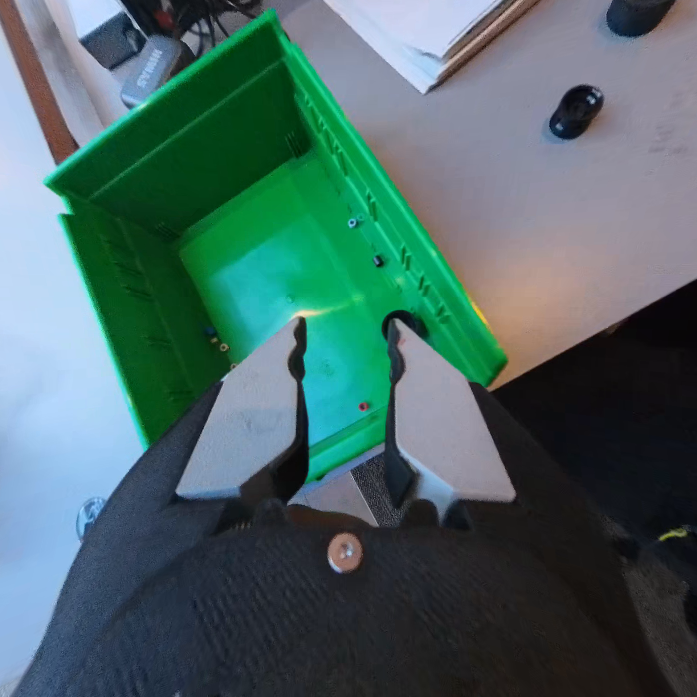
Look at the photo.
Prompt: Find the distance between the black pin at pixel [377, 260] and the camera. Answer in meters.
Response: 0.260

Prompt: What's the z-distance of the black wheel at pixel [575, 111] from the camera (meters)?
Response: 0.243

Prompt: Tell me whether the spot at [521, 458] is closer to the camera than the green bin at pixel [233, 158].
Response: yes

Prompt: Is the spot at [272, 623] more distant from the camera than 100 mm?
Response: no

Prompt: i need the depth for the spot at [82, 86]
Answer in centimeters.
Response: 37.4

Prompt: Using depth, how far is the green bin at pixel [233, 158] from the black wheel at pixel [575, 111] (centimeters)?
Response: 29.8

